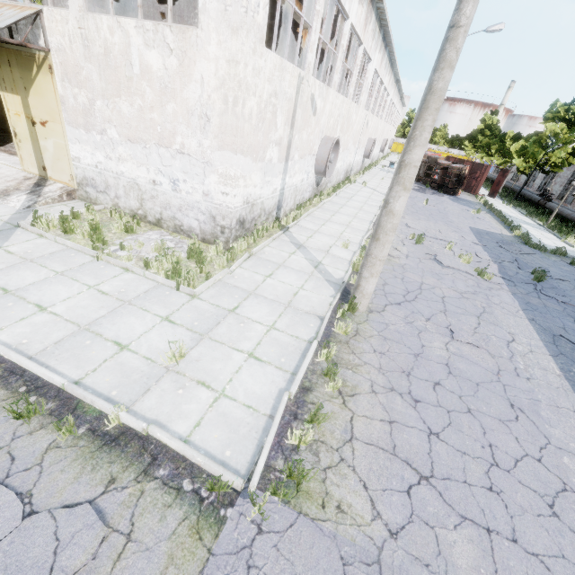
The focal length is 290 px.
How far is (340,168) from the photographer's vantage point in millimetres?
21500

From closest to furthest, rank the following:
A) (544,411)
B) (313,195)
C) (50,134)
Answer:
(544,411), (50,134), (313,195)

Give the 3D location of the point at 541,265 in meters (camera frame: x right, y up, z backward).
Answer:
(12.23, 1.06, -13.85)

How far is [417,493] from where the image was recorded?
12.8 ft

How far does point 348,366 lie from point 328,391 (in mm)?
839

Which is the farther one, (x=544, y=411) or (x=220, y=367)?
(x=544, y=411)

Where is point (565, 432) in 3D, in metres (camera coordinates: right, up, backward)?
(5.10, -2.66, -5.28)

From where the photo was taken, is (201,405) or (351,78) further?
(351,78)

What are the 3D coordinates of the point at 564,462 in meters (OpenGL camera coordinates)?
(4.57, -2.88, -4.74)

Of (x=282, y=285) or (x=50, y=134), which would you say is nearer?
(x=282, y=285)

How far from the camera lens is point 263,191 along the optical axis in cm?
1016

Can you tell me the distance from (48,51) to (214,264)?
26.1 feet

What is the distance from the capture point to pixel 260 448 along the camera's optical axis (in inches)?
160

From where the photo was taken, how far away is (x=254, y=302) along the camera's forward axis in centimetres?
708

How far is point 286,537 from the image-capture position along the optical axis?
3.26 meters

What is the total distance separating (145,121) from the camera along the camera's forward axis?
27.4 ft

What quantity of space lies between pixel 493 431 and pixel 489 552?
2.05 m

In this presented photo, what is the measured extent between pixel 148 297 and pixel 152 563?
4766 millimetres

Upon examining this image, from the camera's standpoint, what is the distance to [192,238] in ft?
31.3

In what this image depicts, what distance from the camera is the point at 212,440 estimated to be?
4.04 m

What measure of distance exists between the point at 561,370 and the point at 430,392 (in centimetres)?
401

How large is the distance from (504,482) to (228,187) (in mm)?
8572

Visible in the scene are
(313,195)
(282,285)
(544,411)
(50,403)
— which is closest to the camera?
(50,403)
